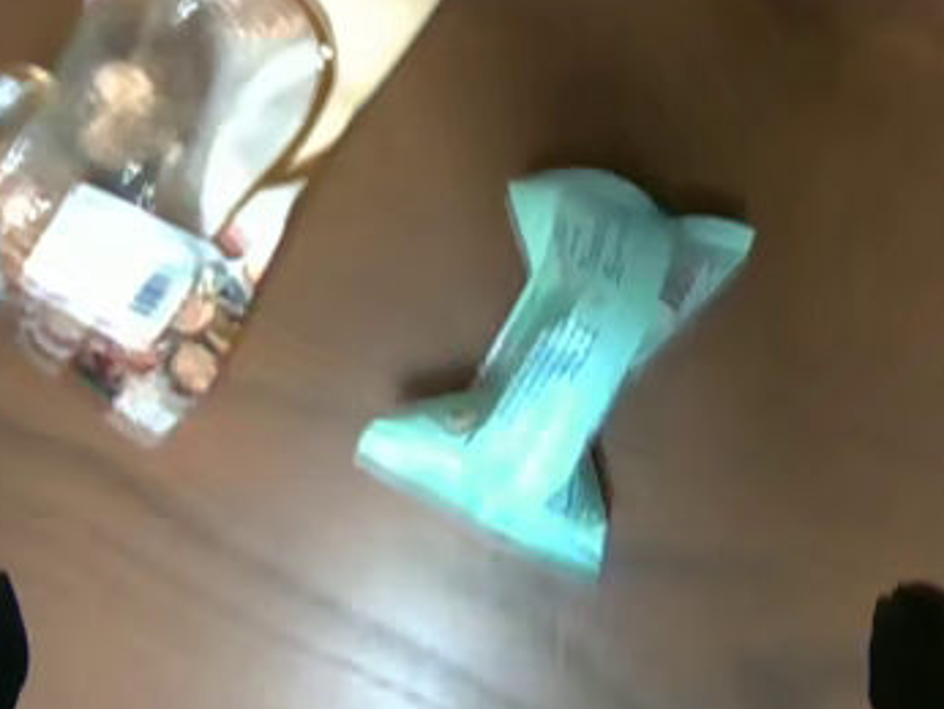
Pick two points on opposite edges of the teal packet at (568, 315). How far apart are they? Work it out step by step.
Actual span: about 12.1 cm
Opposite edges: (471, 519), (630, 187)
Apparent span = sqrt((630 - 471)^2 + (519 - 187)^2) = 368 px
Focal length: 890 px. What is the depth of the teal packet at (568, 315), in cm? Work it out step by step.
Depth = focal length * actual span / apparent span = 890 * 12.1 / 368 = 29.3 cm
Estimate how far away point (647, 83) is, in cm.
31.1
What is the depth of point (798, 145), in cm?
30.4
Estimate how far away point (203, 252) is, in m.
0.311
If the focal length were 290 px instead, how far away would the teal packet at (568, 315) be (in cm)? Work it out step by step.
Depth = focal length * actual span / apparent span = 290 * 12.1 / 368 = 9.5 cm
